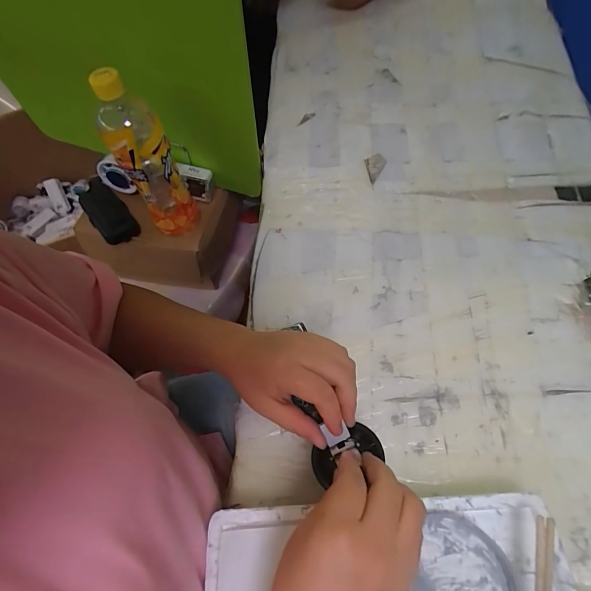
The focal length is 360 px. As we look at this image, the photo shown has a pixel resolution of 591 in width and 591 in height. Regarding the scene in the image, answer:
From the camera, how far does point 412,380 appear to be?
14.57 inches

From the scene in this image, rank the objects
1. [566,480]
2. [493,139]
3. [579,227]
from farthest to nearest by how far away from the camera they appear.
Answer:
[493,139]
[579,227]
[566,480]

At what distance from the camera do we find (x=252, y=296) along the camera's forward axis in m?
0.43

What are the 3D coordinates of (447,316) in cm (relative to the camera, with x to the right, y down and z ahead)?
(16.6, 2.3, 39.5)

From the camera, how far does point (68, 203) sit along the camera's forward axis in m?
1.15

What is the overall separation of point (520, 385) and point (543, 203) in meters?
0.23

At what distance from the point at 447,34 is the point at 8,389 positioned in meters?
0.72

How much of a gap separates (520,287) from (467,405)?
0.15 metres

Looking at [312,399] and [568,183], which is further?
[568,183]

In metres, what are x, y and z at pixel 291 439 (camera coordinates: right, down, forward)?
(-0.004, 0.142, 0.355)

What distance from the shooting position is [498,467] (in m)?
0.33

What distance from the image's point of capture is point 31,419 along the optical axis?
19.1cm

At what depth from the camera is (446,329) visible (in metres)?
0.39

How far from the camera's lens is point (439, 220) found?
1.459 feet

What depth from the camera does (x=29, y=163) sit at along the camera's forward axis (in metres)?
1.07

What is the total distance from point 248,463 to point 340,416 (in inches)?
4.92

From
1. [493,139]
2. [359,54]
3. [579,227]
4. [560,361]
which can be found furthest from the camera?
[359,54]

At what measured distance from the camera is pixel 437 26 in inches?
22.69

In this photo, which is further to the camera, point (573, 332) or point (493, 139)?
point (493, 139)

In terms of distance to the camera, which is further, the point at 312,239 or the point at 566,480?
the point at 312,239

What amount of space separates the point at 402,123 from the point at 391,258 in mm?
215

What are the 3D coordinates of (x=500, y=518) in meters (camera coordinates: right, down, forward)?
(0.166, 0.181, 0.292)

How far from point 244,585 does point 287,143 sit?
49.3 centimetres
